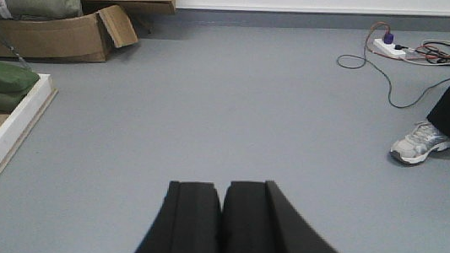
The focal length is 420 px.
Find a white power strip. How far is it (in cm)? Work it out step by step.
Location: (387, 49)
Opposite edges: (373, 41), (405, 56)
Size in the image = sqrt((405 - 373)^2 + (56 - 41)^2) = 35 px
Physical size ≈ 20.7 cm
Depth = focal length * physical size / size in the image = 420 * 20.7 / 35 = 248.4 cm
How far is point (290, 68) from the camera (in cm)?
218.4
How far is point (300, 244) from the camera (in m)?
0.095
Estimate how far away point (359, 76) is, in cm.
213.1
